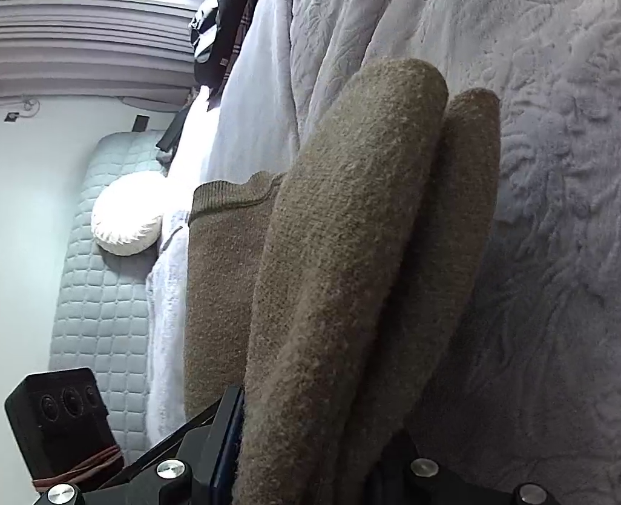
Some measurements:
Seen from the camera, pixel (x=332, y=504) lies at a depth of 7 cm.
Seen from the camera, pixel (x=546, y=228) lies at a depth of 11 cm.
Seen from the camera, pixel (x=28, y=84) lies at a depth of 163 cm.
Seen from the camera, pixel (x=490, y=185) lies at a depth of 8 cm.
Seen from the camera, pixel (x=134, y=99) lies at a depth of 202 cm.
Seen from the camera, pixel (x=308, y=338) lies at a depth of 7 cm.
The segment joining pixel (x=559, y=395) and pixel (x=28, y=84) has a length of 260 cm.
